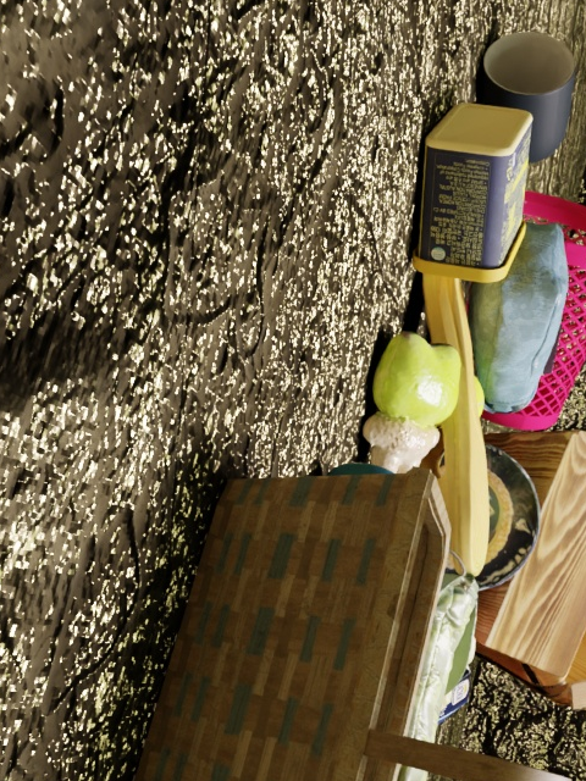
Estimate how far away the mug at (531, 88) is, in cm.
106.9
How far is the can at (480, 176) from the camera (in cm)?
89.8
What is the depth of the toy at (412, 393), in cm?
84.8
